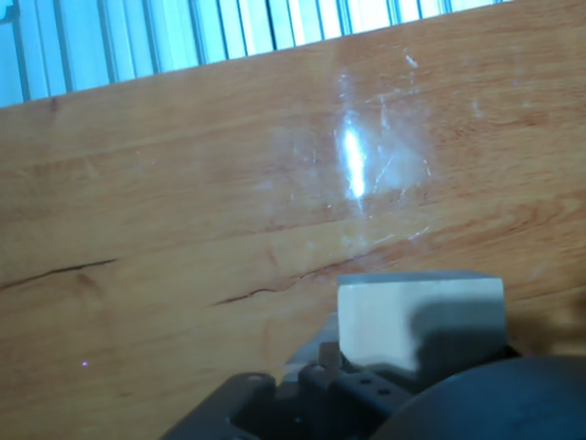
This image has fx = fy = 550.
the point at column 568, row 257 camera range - 18.5 inches
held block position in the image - column 418, row 320
